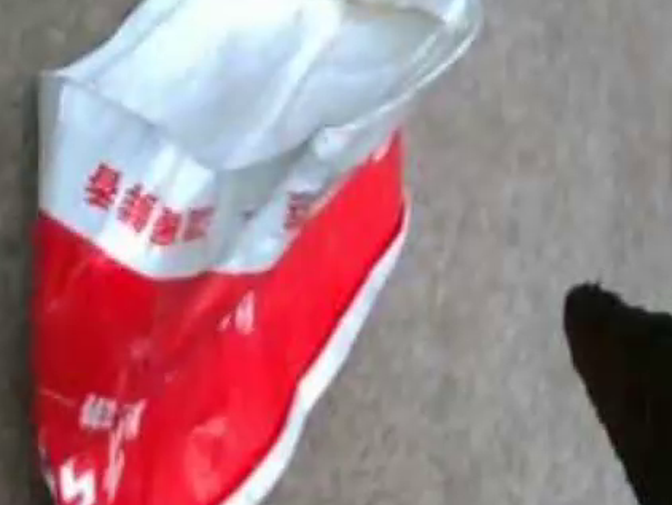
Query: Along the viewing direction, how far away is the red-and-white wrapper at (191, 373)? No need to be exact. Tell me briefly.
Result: It's 181 millimetres away.
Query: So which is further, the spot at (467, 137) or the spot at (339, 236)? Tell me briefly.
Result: The spot at (467, 137) is farther.
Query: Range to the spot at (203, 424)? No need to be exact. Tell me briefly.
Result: Looks like 186 millimetres.
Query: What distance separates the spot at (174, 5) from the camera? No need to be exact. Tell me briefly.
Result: It's about 191 millimetres away.
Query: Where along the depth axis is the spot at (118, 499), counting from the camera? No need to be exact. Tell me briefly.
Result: It's 163 millimetres away.
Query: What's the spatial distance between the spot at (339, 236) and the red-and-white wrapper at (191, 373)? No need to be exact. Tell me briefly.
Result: About 65 millimetres apart.
